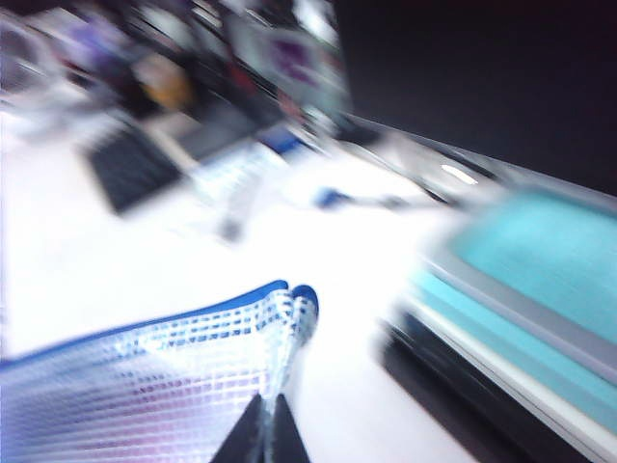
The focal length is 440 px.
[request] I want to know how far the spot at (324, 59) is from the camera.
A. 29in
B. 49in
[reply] A.
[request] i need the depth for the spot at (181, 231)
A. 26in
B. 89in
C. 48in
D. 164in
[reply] A.
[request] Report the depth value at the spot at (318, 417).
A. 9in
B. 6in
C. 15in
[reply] C.
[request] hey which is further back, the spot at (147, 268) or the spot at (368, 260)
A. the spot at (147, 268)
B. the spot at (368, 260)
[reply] A.
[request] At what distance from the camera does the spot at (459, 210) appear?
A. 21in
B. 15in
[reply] A.
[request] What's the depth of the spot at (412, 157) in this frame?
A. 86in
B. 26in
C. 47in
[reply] B.
